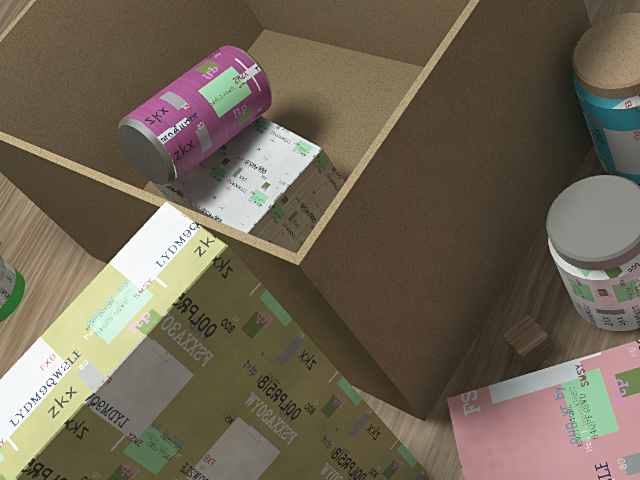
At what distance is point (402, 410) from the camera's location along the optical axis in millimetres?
756

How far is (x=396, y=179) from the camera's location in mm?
628

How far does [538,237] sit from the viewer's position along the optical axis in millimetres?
791

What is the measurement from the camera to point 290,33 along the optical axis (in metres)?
1.037

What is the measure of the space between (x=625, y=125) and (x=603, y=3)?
219 millimetres

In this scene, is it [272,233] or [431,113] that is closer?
[431,113]

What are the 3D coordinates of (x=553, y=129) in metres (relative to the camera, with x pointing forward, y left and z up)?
(0.760, -0.173, 0.082)

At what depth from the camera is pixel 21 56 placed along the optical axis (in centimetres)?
86.0

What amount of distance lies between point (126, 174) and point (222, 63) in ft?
0.622

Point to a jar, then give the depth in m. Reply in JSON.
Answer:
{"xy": [599, 249], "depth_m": 0.651}

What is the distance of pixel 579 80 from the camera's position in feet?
2.351

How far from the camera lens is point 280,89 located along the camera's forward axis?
1.002 metres

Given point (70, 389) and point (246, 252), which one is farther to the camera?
point (246, 252)

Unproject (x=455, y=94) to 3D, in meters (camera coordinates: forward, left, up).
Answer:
(0.649, -0.086, 0.092)

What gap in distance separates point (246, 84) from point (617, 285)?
1.147ft

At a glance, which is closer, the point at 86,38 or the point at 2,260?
the point at 86,38

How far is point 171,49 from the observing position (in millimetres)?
979

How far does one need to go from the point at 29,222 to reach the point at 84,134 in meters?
0.166

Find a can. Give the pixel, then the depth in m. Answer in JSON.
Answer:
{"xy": [195, 115], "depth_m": 0.821}
